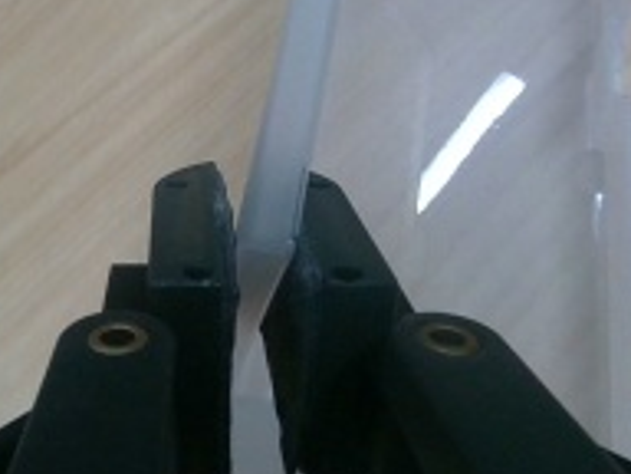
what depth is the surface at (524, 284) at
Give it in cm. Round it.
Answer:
16
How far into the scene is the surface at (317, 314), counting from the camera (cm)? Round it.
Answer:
8
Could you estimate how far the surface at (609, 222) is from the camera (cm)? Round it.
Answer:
17
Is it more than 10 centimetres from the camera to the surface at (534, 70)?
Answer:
Yep.
